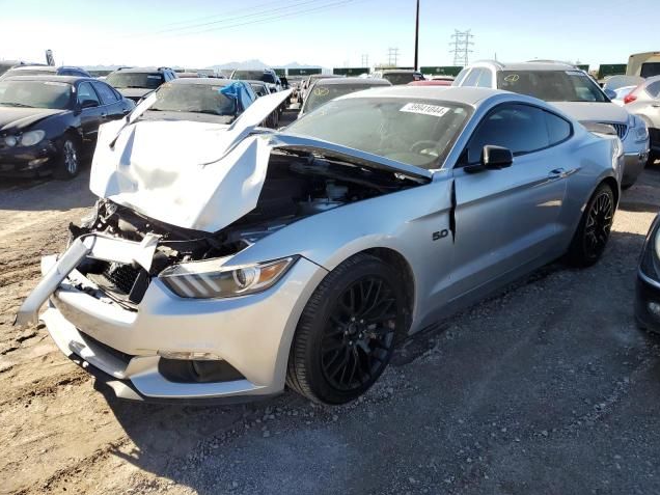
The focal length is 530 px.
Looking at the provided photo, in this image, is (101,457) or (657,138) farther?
(657,138)

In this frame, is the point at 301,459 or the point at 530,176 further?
the point at 530,176

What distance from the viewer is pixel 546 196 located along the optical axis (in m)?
3.88

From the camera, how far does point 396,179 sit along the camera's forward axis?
119 inches

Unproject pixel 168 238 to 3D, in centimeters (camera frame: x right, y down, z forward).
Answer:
(-81, -5, 265)

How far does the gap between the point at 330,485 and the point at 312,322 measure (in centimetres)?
70

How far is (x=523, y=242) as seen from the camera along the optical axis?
12.4ft

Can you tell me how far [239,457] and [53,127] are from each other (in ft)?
23.1

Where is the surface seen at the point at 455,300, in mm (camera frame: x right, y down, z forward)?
(784, 332, 3299)

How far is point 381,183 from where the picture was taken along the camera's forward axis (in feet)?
9.81

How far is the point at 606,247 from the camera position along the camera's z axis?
17.4 ft

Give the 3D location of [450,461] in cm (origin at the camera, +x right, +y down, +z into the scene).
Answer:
(56, 99, 242)

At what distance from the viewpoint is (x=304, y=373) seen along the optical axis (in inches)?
96.8

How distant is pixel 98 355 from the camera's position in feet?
8.14

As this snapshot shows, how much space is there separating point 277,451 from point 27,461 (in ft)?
3.68

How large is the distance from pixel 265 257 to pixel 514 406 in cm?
159

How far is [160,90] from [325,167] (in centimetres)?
770

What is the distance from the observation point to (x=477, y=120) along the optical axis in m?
3.44

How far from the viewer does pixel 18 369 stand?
10.0 ft

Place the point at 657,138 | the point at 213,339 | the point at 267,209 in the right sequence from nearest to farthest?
1. the point at 213,339
2. the point at 267,209
3. the point at 657,138

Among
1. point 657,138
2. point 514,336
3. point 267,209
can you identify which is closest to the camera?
point 267,209

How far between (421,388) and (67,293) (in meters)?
1.94
